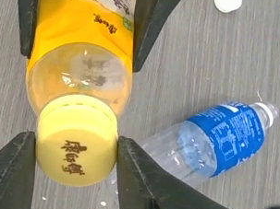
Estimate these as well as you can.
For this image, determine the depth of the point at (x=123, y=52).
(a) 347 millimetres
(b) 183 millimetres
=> (b) 183 millimetres
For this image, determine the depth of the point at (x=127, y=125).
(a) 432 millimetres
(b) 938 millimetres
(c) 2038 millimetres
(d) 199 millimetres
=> (a) 432 millimetres
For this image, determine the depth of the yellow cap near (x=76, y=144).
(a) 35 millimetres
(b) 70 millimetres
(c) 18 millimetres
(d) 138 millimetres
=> (d) 138 millimetres
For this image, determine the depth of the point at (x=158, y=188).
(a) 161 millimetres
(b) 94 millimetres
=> (b) 94 millimetres
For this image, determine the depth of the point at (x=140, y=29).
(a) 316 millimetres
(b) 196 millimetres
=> (b) 196 millimetres
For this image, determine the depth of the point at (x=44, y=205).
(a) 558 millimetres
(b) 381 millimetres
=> (b) 381 millimetres
